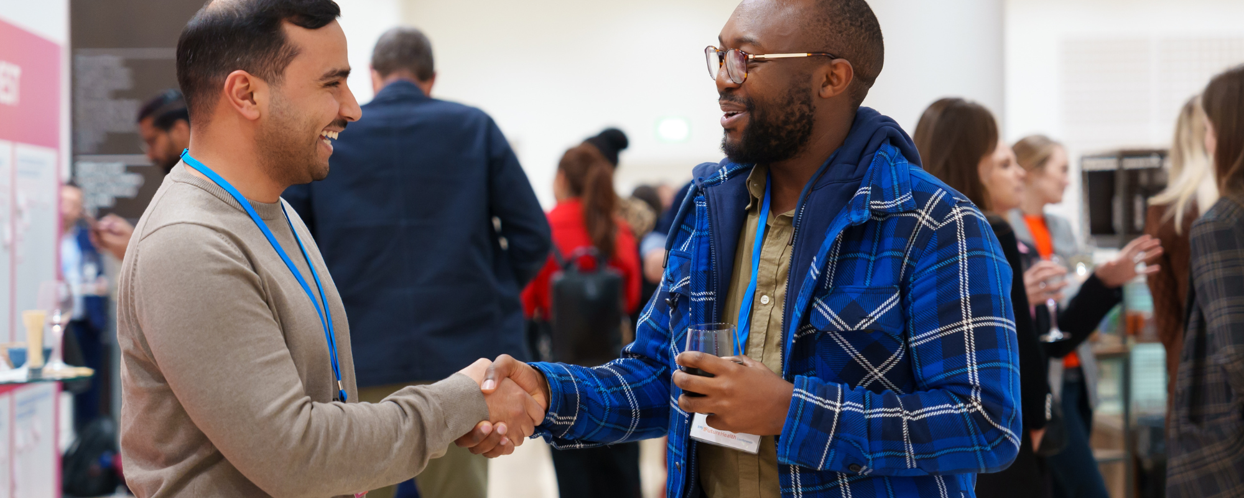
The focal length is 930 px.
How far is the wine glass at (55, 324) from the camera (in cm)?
290.2
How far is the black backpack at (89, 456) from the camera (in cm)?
446.1
